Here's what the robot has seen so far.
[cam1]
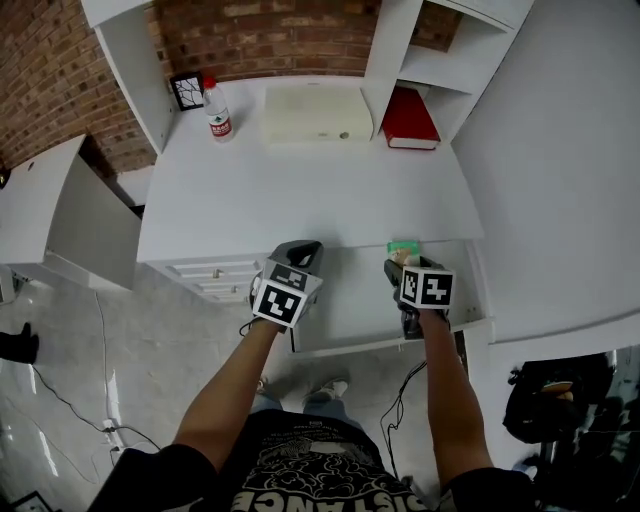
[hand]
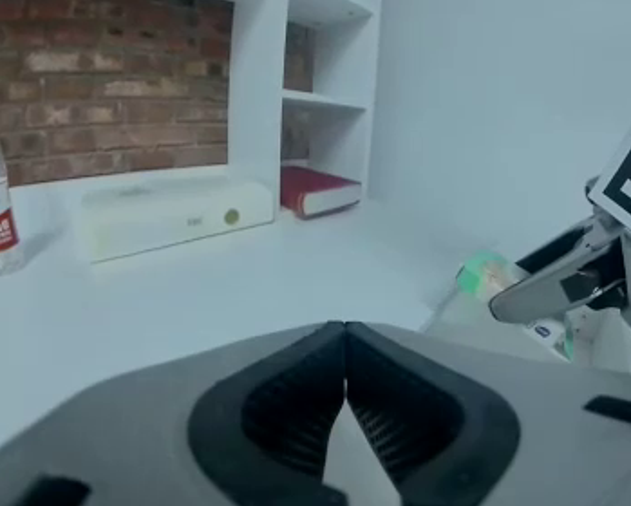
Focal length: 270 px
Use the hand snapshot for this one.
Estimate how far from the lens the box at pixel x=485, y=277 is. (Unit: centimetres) 21.3
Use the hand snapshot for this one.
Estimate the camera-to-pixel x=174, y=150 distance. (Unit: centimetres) 64.4
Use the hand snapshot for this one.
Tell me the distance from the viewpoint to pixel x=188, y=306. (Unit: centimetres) 31.0
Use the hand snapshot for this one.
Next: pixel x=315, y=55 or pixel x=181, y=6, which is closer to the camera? pixel x=181, y=6
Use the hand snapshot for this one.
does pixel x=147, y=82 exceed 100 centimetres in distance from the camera No.
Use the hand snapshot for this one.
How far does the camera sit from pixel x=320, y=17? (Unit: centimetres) 54.1
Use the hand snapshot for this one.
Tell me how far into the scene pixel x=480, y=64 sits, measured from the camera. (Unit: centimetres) 59.3
